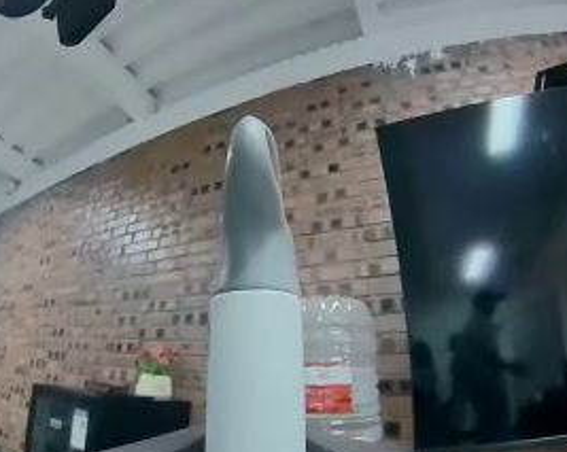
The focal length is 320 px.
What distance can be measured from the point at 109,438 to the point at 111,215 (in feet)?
4.491

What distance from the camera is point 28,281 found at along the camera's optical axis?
6.103 ft

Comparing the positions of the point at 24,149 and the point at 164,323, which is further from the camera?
the point at 24,149

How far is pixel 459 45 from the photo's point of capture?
1.367m

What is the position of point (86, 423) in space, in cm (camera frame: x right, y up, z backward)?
(-53.3, -53.7, -68.4)

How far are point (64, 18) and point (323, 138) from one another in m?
1.161

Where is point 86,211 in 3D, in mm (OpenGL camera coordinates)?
(-1303, 115, -1901)

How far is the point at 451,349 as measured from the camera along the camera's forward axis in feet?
1.736

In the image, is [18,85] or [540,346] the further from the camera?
[18,85]

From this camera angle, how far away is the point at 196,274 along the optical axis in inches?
51.95

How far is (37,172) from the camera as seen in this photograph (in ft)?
8.813

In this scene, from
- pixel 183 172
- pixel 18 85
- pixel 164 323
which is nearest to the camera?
pixel 164 323

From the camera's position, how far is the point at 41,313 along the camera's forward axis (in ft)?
5.425

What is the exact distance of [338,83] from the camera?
1524mm

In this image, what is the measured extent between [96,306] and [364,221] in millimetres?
1375

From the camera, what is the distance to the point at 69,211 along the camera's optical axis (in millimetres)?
2002

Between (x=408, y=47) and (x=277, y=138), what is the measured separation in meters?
0.818
